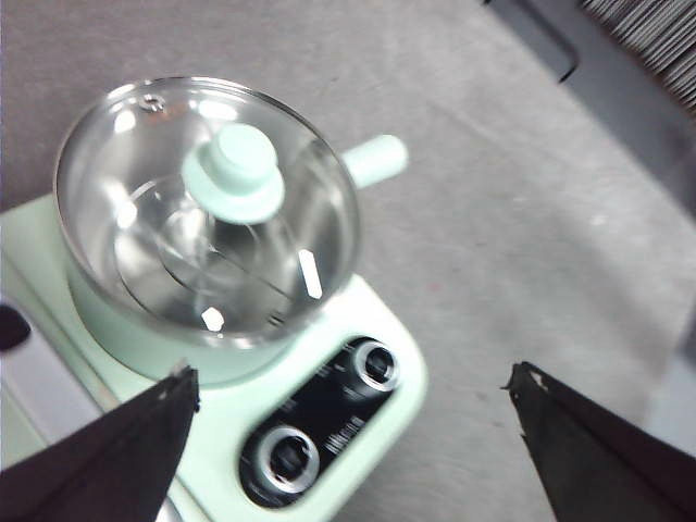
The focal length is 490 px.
If we want the gripper closer to the mint-green knob, do we nudge it right or left?
Left

Would the lid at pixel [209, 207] be described as being to the right of the gripper?
No

Would the gripper's fingertips be past the mint-green knob after a 3 inches push forward?
No

